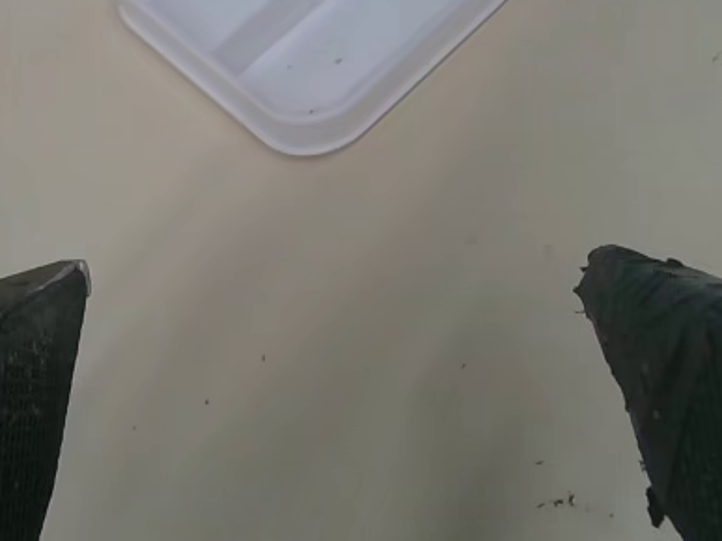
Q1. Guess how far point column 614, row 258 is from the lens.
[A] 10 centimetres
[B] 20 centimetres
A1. [A] 10 centimetres

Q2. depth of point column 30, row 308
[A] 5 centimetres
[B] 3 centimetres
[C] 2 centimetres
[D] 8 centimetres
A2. [D] 8 centimetres

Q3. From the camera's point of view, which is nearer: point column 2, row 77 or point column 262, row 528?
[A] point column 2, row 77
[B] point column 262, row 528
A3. [B] point column 262, row 528

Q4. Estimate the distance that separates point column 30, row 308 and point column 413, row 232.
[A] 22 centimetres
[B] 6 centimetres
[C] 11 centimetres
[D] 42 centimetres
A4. [C] 11 centimetres

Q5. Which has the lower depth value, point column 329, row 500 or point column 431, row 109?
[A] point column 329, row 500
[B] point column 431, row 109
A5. [A] point column 329, row 500

